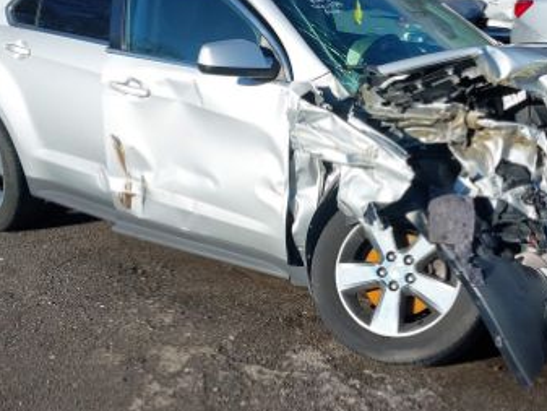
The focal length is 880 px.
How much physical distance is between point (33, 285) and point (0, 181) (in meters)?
1.01

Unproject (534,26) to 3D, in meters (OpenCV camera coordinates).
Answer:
(2.85, -1.95, 9.48)

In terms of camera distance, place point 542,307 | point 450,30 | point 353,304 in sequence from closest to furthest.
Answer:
point 542,307 → point 353,304 → point 450,30

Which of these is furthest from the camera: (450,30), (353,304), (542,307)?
(450,30)

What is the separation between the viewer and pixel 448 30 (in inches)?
191

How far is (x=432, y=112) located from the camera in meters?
3.55

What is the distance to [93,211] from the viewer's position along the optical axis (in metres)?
5.08

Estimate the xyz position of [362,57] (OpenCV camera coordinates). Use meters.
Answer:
(0.43, -0.71, 4.23)

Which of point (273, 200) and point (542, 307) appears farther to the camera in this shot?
point (273, 200)

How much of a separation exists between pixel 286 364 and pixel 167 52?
1728 mm

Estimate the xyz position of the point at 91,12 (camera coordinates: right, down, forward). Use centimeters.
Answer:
(-103, -110, 502)

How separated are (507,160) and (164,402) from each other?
1.70m

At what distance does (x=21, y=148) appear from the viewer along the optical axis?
5347 millimetres

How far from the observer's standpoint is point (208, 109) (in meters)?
4.31

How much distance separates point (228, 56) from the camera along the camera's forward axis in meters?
3.96

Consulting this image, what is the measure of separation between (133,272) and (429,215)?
88.1 inches

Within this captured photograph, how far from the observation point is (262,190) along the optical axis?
4.15 meters

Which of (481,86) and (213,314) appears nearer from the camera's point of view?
(481,86)

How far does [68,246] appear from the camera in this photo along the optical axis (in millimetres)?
5555

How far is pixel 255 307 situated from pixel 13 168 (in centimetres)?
190

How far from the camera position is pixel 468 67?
3.78 metres

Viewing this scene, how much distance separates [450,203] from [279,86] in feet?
3.64
